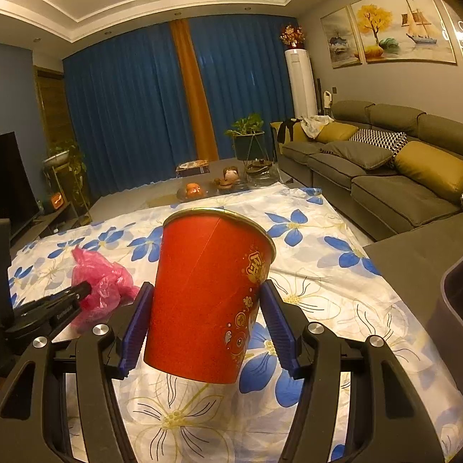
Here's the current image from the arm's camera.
How far away from the viewer does the red paper cup at <217, 256> sit? No need to be exact. Tell me briefly. Answer: It's 0.10m away.
How far away from the viewer does the yellow cushion at <336, 130> sit? No need to be exact. Tell me briefly. Answer: It's 1.77m away.
I'm about to grab the red paper cup at <217, 256>. How wide is it? No need to be exact. Tell me briefly. Answer: 0.05m, roughly.
